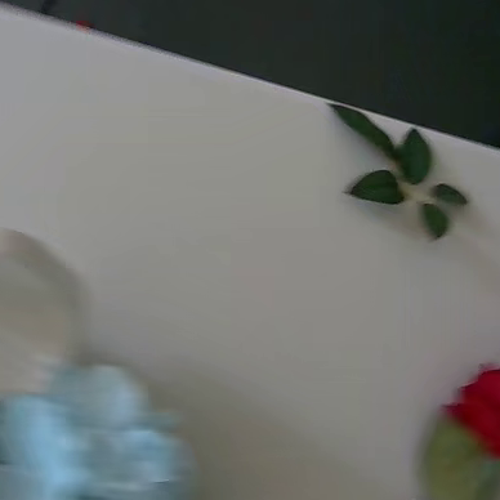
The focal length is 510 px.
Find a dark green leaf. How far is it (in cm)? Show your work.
Pixel: (415, 157)
Edge pixels: (405, 137), (425, 178)
Apparent size = sqrt((425 - 405)^2 + (178 - 137)^2) = 46 px
Actual size: about 4.0 cm
Distance = focal length * actual size / apparent size = 510 * 4.0 / 46 = 44.3 cm
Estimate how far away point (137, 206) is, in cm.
38.0
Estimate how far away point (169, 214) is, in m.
0.384
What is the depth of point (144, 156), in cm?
38.9
